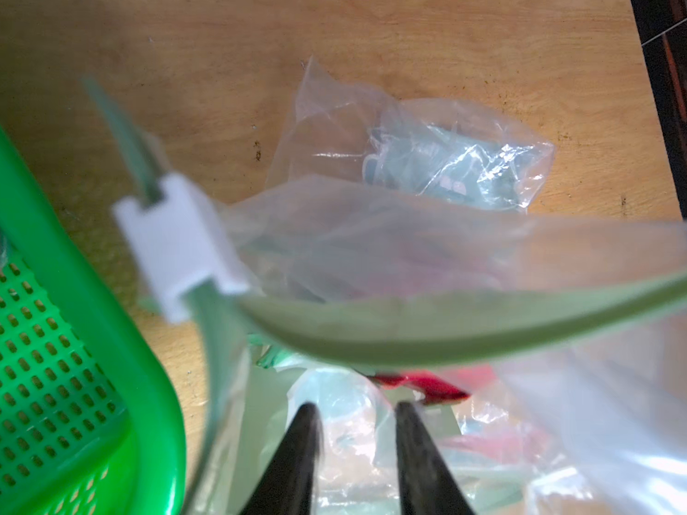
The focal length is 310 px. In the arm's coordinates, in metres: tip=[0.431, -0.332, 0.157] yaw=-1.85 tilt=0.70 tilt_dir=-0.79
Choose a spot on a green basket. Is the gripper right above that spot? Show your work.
Green basket: at (21, 433)
Where the gripper would land: (278, 342)
Error right in the picture ~ -0.138 m
Error up in the picture ~ -0.035 m
Picture right, in the arm's axes = (cos(yaw), sin(yaw)) = (cos(-1.85), sin(-1.85)) = (-0.276, -0.961)
Picture up, in the arm's axes = (-sin(yaw), cos(yaw)) = (0.961, -0.276)
Move = error right * picture right + error up * picture up = -0.138 * (-0.276, -0.961) + (-0.035) * (0.961, -0.276) = (0.004, 0.142) m
Target = tip + move = (0.431, -0.332) + (0.004, 0.142) = (0.435, -0.190) m
Distance to move = sqrt(0.004**2 + 0.142**2) = 0.142 m
Lined up (within 0.02 m)? 0.142 >= 0.02, so no
